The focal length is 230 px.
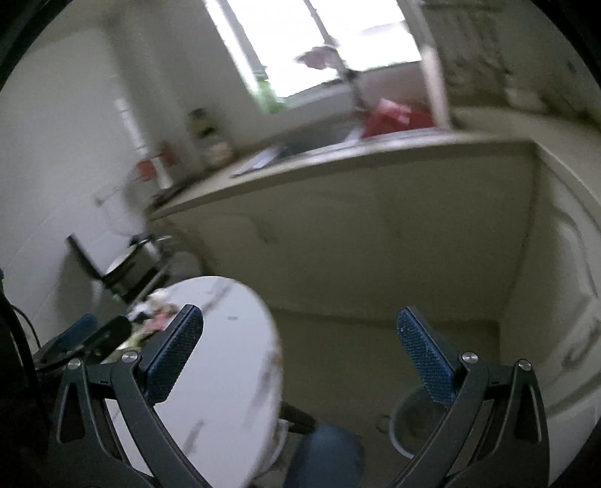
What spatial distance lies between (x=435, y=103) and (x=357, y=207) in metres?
0.399

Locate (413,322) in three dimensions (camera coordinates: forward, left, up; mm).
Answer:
(90, -53, -36)

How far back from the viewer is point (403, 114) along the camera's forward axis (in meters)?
0.576

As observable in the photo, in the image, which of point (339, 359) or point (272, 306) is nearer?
point (339, 359)

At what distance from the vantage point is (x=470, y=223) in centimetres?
46.6

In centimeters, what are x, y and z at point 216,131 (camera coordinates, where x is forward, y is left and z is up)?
(120.4, 47.0, 65.3)

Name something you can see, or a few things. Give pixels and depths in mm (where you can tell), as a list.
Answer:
- grey bin (413, 424)
- table (225, 356): 301 mm

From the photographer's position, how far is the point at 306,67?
0.698 meters

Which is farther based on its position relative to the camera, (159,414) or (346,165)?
(346,165)

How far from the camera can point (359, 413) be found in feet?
2.124

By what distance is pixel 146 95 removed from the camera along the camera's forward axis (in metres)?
0.996

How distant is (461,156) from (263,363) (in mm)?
540

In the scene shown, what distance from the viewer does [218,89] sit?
103.2 centimetres

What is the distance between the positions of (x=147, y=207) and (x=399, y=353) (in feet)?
4.926

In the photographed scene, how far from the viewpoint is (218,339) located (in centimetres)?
33.3

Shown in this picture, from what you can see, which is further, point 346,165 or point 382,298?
point 382,298

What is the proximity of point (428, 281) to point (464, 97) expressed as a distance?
0.639 meters

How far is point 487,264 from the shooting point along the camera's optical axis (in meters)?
0.505
